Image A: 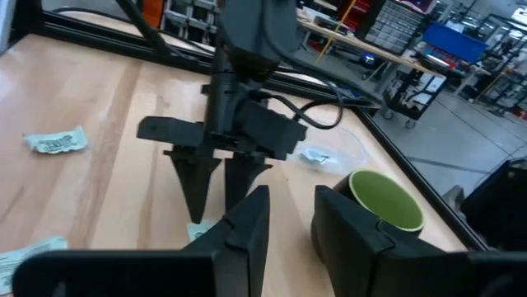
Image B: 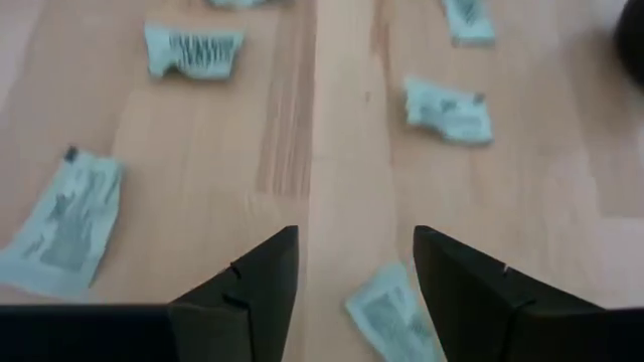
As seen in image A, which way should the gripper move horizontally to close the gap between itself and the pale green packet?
Left.

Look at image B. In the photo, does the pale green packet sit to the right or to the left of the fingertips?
Left.

